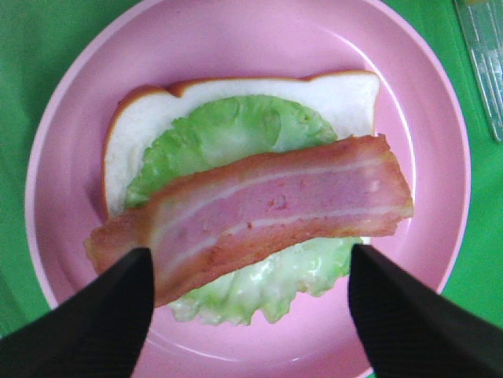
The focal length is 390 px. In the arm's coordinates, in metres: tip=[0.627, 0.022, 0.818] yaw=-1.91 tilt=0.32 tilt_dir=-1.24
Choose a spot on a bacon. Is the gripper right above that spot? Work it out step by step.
Bacon: pixel (215, 220)
Where the gripper would land: (218, 224)
Offset right in the picture ≈ -0.001 m
Offset up in the picture ≈ 0.002 m
Picture right, in the arm's axes = (cos(yaw), sin(yaw)) = (cos(-1.91), sin(-1.91)) = (-0.333, -0.943)
Picture up, in the arm's axes = (-sin(yaw), cos(yaw)) = (0.943, -0.333)
Move = offset right × picture right + offset up × picture up = -0.001 × (-0.333, -0.943) + 0.002 × (0.943, -0.333) = (0.002, 0.000) m
Goal = tip + move = (0.627, 0.022) + (0.002, 0.000) = (0.629, 0.022) m
Length of the move = √(0.002² + 0.000²) = 0.002 m
Lined up (within 0.02 m)? 0.002 < 0.02, so yes
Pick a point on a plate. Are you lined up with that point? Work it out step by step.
Plate: pixel (163, 42)
Where the gripper would land: (218, 224)
Offset right in the picture ≈ -0.021 m
Offset up in the picture ≈ 0.077 m
Picture right, in the arm's axes = (cos(yaw), sin(yaw)) = (cos(-1.91), sin(-1.91)) = (-0.333, -0.943)
Picture up, in the arm's axes = (-sin(yaw), cos(yaw)) = (0.943, -0.333)
Move = offset right × picture right + offset up × picture up = -0.021 × (-0.333, -0.943) + 0.077 × (0.943, -0.333) = (0.080, -0.006) m
Goal = tip + move = (0.627, 0.022) + (0.080, -0.006) = (0.707, 0.016) m
Length of the move = √(0.080² + (-0.006)²) = 0.080 m
Lined up (within 0.02 m)? 0.080 ≥ 0.02, so no
